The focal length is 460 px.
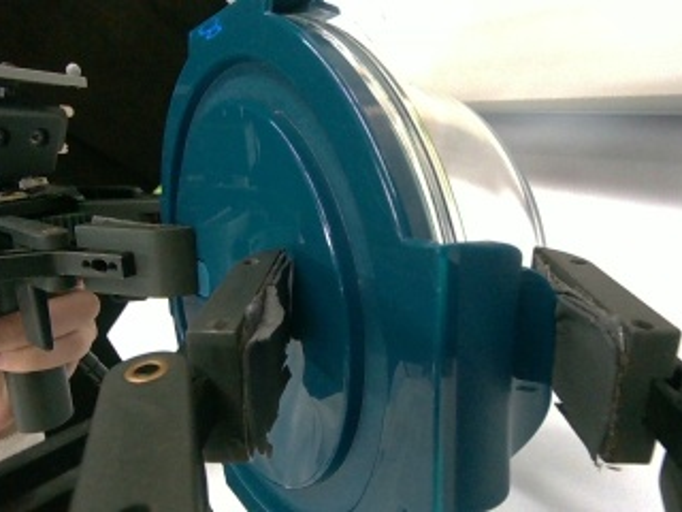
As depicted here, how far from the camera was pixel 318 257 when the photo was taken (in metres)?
0.09

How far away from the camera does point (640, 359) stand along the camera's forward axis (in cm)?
6.4

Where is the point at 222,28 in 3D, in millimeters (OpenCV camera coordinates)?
(-30, -58, 120)

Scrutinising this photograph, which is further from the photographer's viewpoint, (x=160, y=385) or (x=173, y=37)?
(x=173, y=37)

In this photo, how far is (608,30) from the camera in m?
0.23

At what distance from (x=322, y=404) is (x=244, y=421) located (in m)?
0.03

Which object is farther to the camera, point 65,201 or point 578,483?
point 65,201

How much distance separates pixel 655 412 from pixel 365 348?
0.05m

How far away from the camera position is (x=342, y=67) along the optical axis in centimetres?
8.3

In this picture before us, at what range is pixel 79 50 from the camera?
1.03 metres

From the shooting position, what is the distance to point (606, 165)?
0.704 ft

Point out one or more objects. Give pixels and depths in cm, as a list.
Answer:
- clip (484,353): 7.2 cm

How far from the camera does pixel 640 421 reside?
66mm

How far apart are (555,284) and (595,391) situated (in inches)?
0.79

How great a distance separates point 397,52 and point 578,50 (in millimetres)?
156

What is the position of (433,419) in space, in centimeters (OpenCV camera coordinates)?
(1.5, 2.6, 7.2)

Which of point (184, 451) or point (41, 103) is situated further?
point (41, 103)

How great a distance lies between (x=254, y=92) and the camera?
0.368 ft
